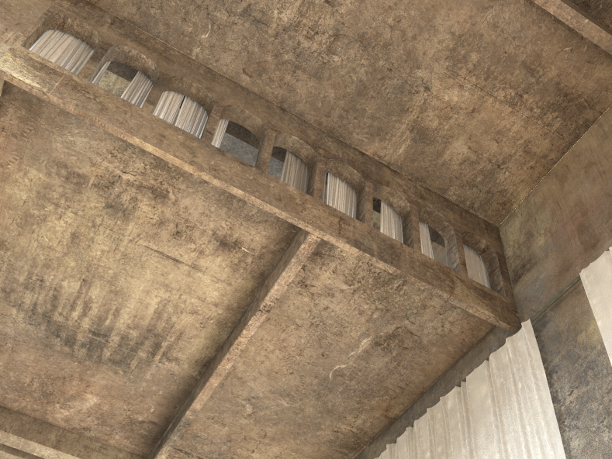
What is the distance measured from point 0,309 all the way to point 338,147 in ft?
20.8

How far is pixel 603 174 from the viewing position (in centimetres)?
1041

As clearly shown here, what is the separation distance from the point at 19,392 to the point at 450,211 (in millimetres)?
8744

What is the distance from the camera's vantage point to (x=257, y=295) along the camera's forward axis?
10807mm

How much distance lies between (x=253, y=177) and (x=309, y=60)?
2507mm

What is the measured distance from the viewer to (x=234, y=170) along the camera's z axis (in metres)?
9.46

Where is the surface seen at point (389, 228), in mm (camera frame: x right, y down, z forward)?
(1352, -6, 11192)

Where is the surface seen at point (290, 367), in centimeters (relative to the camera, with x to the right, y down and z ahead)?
(-27, 243, 1186)

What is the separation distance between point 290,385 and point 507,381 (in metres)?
4.07

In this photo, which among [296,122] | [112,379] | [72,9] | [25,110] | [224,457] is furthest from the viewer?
[224,457]

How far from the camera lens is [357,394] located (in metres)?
12.1

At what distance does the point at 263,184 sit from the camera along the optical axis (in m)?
9.57

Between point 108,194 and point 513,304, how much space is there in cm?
638

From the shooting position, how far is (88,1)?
1077 centimetres

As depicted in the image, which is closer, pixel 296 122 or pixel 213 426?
pixel 296 122

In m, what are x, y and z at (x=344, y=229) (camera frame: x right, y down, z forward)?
(0.54, 0.02, 9.77)

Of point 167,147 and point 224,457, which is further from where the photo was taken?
point 224,457

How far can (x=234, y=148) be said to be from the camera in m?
14.4

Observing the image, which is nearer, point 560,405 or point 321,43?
point 560,405

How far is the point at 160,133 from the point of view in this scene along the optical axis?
9.19 meters

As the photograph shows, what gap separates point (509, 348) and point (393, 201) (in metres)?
3.11

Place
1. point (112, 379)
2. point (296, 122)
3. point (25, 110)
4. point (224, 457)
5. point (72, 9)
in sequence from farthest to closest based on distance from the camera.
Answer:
point (224, 457) > point (112, 379) > point (296, 122) > point (72, 9) > point (25, 110)

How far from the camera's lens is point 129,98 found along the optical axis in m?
10.1
